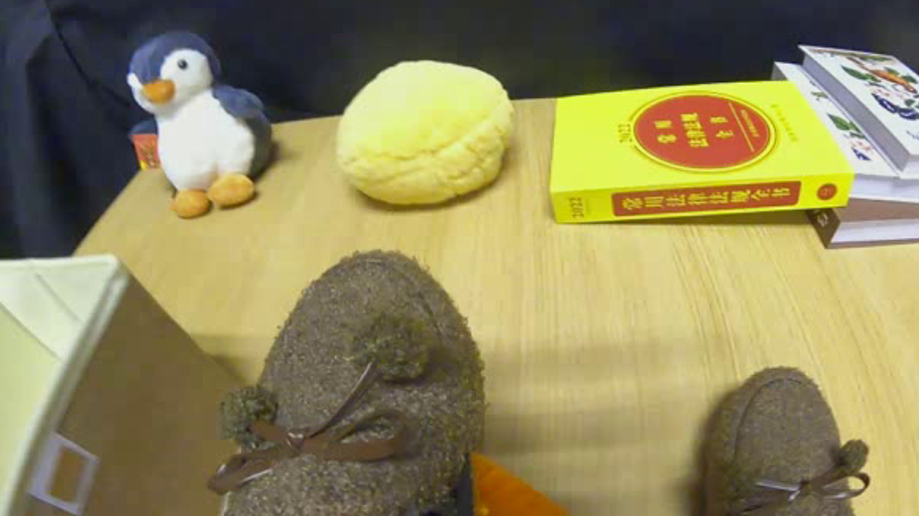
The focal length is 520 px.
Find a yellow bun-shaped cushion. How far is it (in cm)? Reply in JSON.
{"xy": [426, 134], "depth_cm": 43.3}
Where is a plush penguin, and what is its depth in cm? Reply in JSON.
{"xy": [192, 118], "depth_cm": 50.4}
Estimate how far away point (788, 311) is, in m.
0.324
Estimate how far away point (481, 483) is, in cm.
11.5
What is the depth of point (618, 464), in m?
0.282
